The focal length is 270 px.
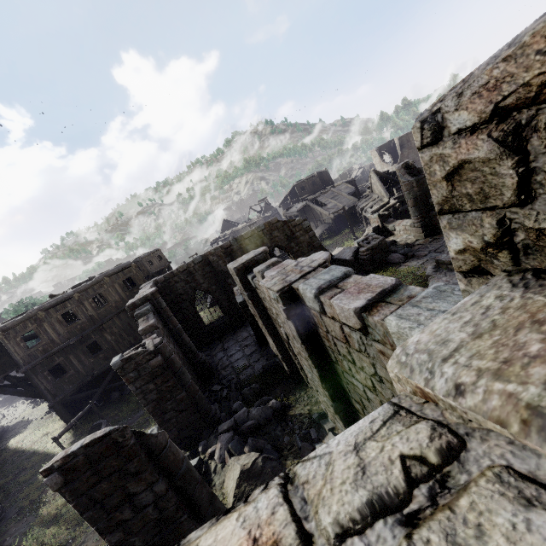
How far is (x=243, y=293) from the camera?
10758mm

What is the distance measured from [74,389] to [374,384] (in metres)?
21.8

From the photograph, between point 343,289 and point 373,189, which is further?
point 373,189

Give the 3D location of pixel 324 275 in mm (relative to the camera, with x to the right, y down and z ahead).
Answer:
(930, 38, 4918)

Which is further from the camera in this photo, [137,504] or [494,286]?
[137,504]

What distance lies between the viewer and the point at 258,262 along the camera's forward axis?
10117 mm

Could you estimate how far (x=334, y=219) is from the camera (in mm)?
39656

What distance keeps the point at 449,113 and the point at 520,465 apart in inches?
45.9

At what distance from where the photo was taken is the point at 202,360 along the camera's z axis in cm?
1550

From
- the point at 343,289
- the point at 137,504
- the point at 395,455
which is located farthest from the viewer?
the point at 137,504

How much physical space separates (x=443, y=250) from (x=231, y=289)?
14103mm

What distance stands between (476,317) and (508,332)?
123mm

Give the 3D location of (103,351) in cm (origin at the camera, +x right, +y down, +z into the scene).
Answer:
(-1244, 579, 2005)

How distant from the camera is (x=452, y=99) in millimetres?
1042

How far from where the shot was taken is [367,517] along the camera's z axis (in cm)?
63

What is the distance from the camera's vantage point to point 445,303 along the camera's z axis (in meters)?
2.72

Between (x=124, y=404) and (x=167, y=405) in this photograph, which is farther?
(x=124, y=404)

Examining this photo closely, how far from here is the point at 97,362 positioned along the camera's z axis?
19.8 metres

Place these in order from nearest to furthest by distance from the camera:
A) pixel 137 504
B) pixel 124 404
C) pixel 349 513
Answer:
pixel 349 513, pixel 137 504, pixel 124 404

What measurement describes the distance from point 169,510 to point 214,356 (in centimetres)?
1294

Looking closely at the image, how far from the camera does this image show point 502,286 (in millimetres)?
1074

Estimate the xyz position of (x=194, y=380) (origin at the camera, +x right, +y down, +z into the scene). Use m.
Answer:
(-3.93, 5.43, 13.74)

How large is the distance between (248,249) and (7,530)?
1746 cm
